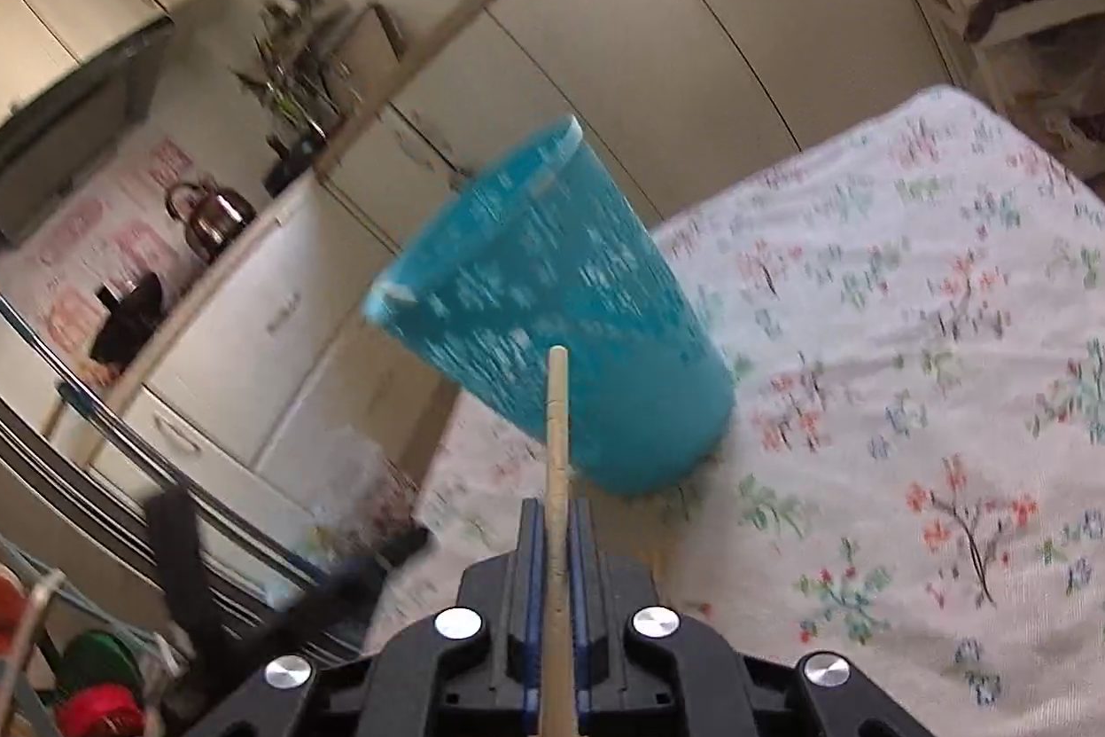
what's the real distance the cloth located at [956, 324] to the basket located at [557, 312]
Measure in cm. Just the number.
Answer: 18.1
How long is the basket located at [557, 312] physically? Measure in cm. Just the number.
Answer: 19.1
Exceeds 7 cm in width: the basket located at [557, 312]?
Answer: yes
